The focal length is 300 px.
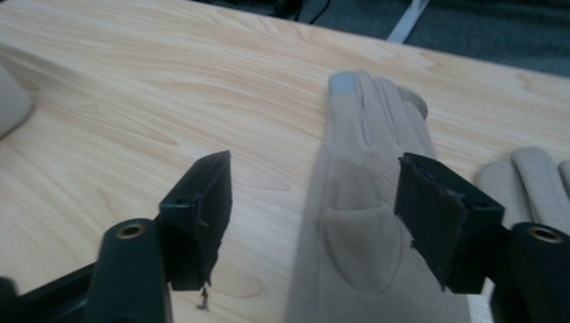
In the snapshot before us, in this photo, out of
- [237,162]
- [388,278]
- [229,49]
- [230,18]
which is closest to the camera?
[388,278]

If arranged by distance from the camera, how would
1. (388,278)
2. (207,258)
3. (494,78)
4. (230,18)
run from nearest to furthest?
1. (207,258)
2. (388,278)
3. (494,78)
4. (230,18)

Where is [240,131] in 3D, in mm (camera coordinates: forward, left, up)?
(233, 35, 24)

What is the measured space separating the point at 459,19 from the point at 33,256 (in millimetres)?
1645

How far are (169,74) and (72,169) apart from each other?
120 mm

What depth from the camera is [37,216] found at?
0.203m

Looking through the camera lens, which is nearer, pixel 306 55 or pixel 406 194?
pixel 406 194

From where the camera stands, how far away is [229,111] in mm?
248

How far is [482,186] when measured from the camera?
0.183 metres

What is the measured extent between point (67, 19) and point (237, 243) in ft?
1.261

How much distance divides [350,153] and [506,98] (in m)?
0.144

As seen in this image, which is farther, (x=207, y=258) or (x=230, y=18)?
(x=230, y=18)

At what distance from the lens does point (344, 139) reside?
0.199m

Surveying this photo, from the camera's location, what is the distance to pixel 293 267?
0.168m

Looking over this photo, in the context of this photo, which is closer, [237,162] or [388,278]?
[388,278]

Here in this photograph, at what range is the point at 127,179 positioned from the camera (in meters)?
0.215

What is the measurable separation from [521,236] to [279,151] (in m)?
0.167

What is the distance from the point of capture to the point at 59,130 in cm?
25.2

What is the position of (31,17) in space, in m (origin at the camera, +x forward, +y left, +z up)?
(0.381, 0.328, 0.187)

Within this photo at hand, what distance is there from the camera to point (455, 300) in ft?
0.466

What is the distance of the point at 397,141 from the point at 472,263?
0.432 ft

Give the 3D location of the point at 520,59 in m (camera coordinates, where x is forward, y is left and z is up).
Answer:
(1.147, -0.922, 0.400)

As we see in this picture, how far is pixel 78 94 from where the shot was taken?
0.278 m
